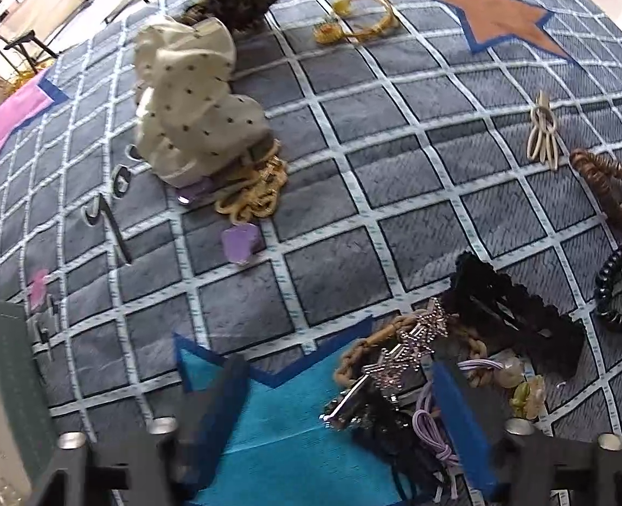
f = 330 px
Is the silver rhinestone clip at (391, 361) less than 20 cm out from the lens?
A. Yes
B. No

A

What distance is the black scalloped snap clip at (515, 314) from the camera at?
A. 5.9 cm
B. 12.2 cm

B

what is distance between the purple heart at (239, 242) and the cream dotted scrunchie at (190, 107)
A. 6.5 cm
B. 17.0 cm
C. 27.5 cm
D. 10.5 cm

A

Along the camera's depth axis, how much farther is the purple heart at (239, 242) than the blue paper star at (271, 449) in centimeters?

2.5 cm

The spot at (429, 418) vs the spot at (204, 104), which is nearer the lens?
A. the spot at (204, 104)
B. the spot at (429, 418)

B

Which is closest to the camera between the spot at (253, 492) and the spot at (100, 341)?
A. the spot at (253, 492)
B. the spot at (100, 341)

A

